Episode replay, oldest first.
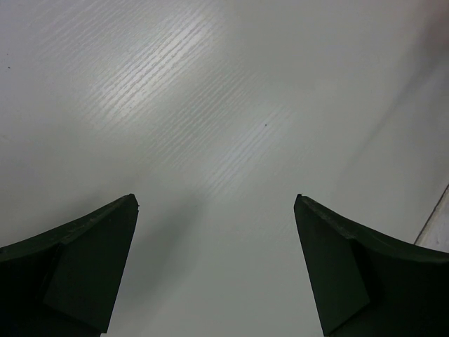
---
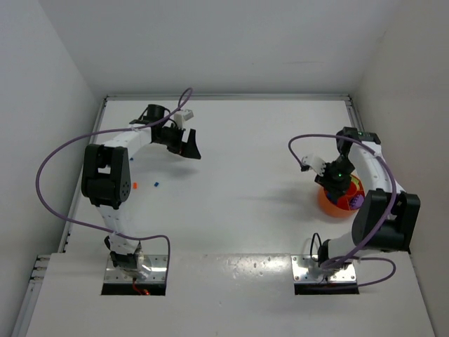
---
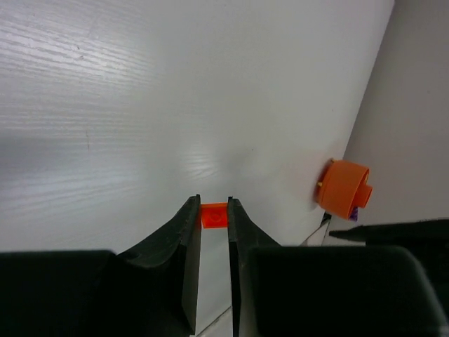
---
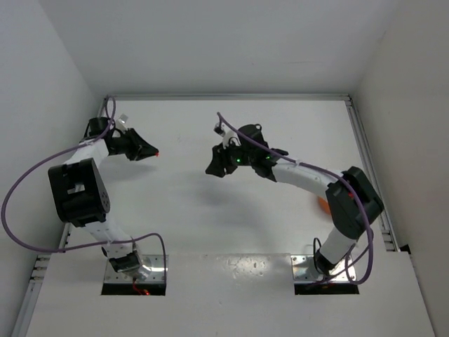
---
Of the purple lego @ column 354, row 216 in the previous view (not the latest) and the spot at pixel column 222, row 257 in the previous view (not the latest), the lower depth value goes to the spot at pixel column 222, row 257 in the previous view (not the latest).
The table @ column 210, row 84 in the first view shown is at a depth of 219 mm.
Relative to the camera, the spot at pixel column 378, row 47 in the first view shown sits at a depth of 312 mm.
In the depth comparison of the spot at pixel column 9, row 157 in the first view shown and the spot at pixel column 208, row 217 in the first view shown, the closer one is the spot at pixel column 9, row 157 in the first view shown.
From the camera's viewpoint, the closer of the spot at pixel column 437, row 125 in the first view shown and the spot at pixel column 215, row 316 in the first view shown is the spot at pixel column 215, row 316 in the first view shown.
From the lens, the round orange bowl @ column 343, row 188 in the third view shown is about 678 mm away.
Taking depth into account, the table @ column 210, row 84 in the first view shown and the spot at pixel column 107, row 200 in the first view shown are 117 mm apart.
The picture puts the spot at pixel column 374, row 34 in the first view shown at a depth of 306 mm.
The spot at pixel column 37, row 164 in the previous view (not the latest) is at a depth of 172 mm.
